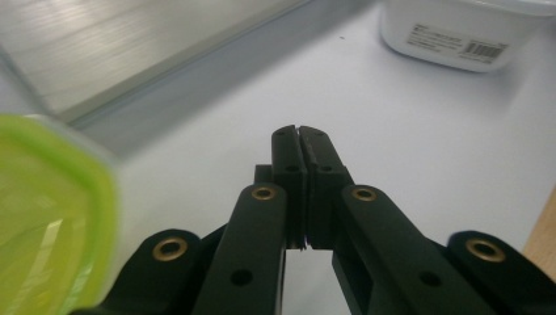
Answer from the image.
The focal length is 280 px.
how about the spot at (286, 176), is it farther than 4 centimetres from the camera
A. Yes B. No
A.
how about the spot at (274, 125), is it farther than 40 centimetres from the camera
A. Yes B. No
B.
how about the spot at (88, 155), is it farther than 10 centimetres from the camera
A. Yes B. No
A.
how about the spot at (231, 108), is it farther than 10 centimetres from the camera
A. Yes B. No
A.
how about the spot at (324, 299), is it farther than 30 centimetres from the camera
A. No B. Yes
A.
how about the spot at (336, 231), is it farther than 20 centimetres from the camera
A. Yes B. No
B.
